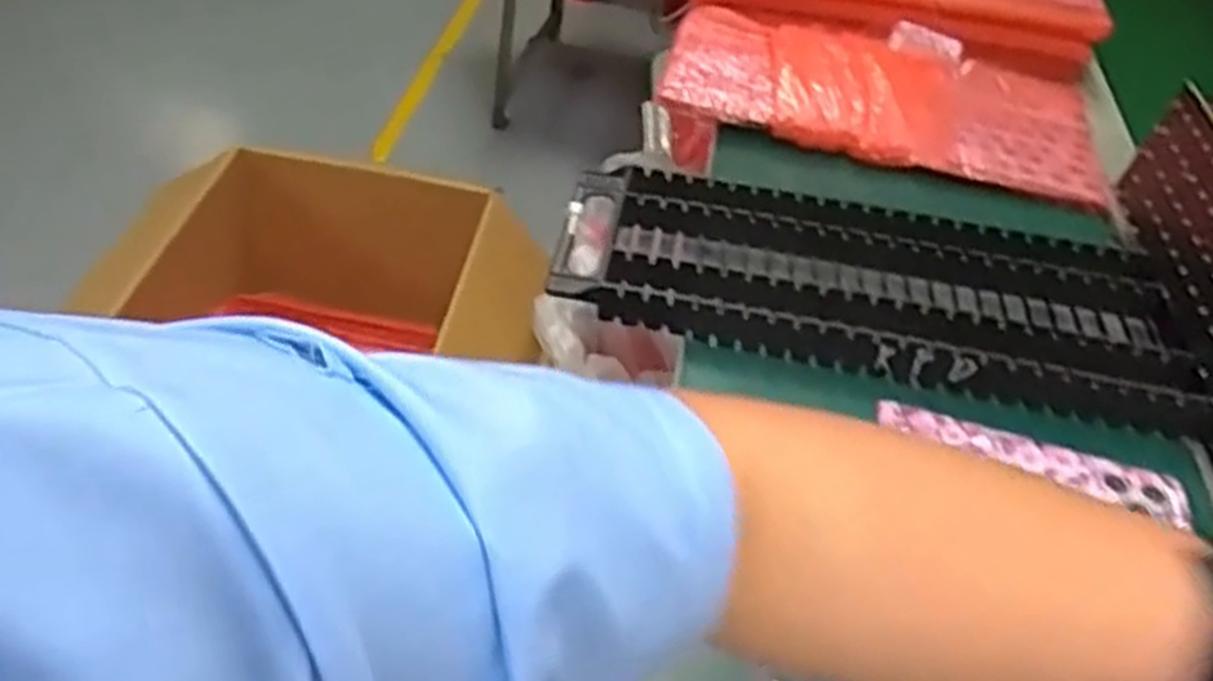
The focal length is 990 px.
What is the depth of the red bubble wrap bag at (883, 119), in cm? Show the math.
Opposite edges: (667, 52), (1093, 139)
Actual span ≈ 36.5 cm
Span in pixels = √((1093 − 667)² + (139 − 52)²) = 435 px
Depth = focal length × actual span ÷ span in pixels = 990 × 36.5 ÷ 435 = 83.1 cm
